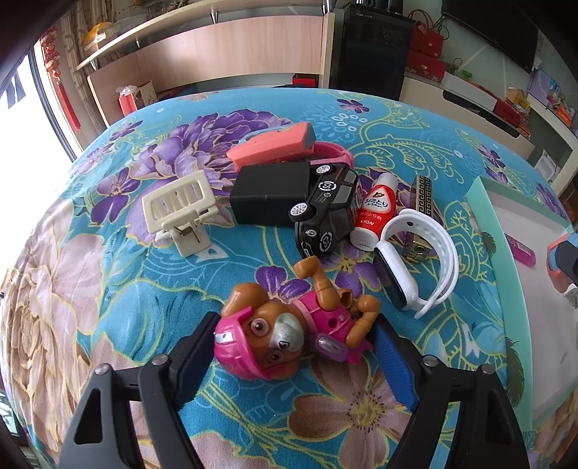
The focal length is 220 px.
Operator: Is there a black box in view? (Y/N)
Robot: Y
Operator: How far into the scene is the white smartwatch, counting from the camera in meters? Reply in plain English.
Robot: Its depth is about 0.100 metres.
